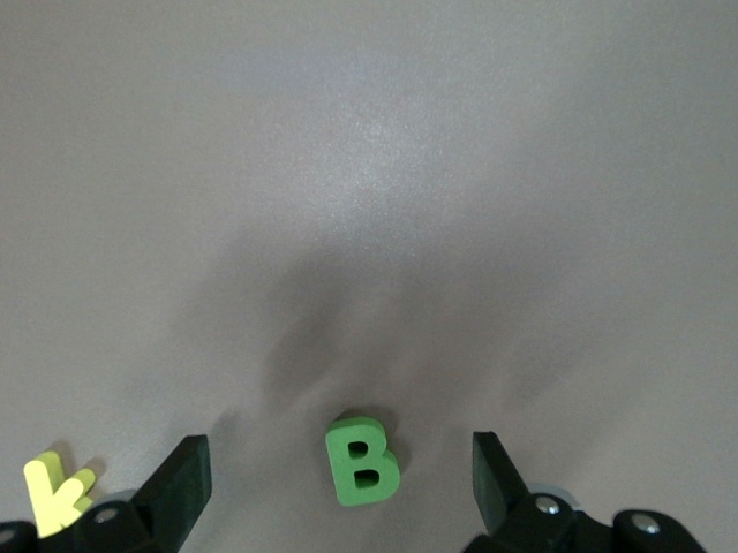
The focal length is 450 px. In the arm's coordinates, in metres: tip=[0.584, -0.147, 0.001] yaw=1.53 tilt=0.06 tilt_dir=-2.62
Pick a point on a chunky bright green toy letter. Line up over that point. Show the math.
Chunky bright green toy letter: pixel (364, 467)
Spot straight below the gripper: (342, 440)
Gap right in the picture ≈ 0.008 m
Gap up in the picture ≈ -0.011 m
Picture right, in the arm's axes = (cos(yaw), sin(yaw)) = (cos(1.53), sin(1.53)) = (0.041, 0.999)
Picture up, in the arm's axes = (-sin(yaw), cos(yaw)) = (-0.999, 0.041)
Move = gap right · picture right + gap up · picture up = 0.008 · (0.041, 0.999) + (-0.011) · (-0.999, 0.041) = (0.011, 0.008) m
Goal = tip + move = (0.584, -0.147) + (0.011, 0.008) = (0.595, -0.139) m
Length of the move = √(0.011² + 0.008²) = 0.014 m
Lined up before the move (within 0.02 m)? 0.014 < 0.02, so yes
